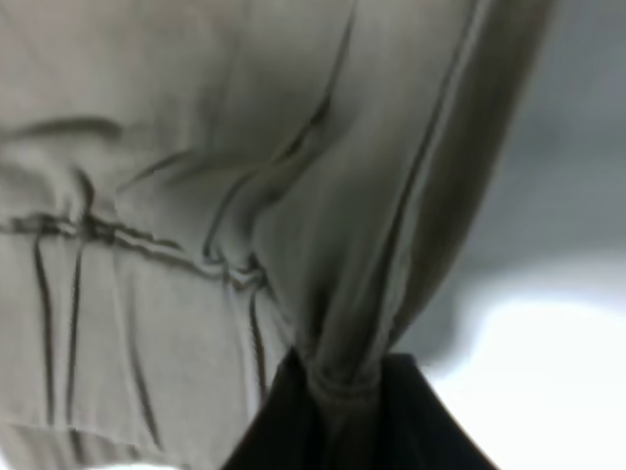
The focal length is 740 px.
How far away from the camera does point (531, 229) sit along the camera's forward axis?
0.17 m

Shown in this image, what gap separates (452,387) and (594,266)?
4.6 centimetres

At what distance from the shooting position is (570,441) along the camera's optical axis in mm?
177

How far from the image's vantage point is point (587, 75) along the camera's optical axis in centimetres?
14.9

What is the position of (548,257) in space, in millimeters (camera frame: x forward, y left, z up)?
(166, -52, -5)

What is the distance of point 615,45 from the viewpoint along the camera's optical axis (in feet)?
0.48

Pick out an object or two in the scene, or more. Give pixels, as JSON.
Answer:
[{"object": "khaki jeans", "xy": [202, 169]}]

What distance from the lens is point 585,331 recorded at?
0.551 feet

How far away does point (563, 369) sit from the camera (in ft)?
0.57

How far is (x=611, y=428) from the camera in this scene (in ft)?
0.56

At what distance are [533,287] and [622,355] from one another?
2.4 centimetres

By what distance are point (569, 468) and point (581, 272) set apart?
1.94 inches

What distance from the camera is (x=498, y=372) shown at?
0.587ft

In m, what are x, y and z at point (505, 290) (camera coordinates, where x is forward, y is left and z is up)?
(0.172, -0.044, -0.013)

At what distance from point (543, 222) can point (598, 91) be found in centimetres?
3.0
